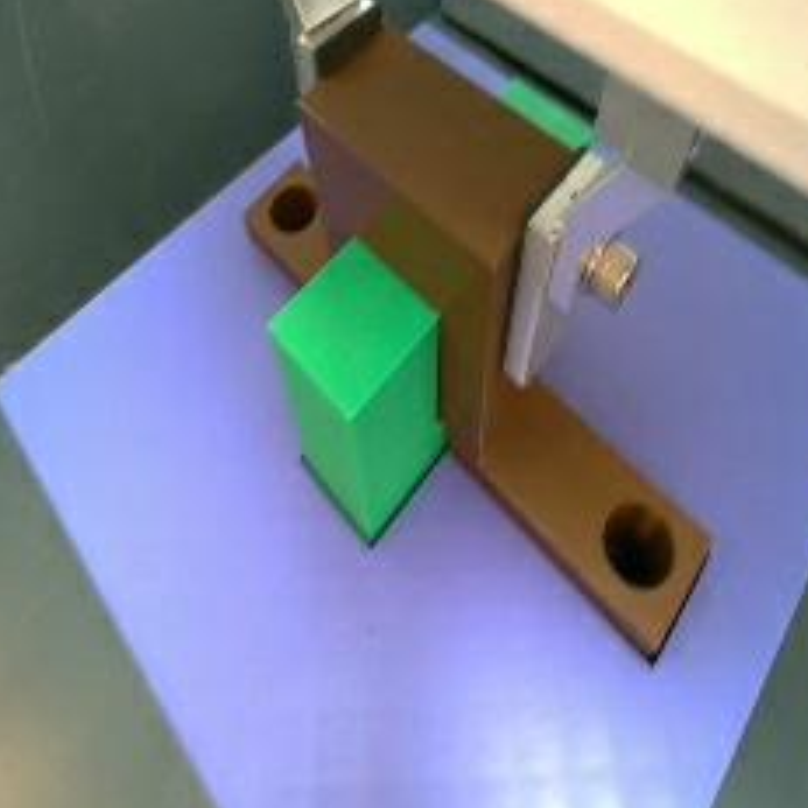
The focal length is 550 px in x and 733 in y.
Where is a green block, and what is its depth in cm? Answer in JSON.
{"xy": [355, 348], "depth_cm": 12.9}
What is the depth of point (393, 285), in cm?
13.6
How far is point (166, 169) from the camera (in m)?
0.286
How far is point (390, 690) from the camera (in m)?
0.148
